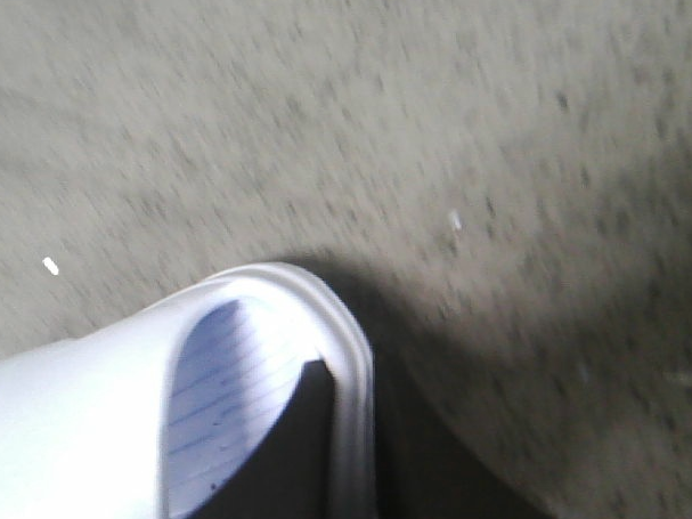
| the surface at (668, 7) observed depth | 122 millimetres |
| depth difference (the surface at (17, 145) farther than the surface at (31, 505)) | 165 millimetres |
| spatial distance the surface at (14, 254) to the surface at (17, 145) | 62 millimetres |
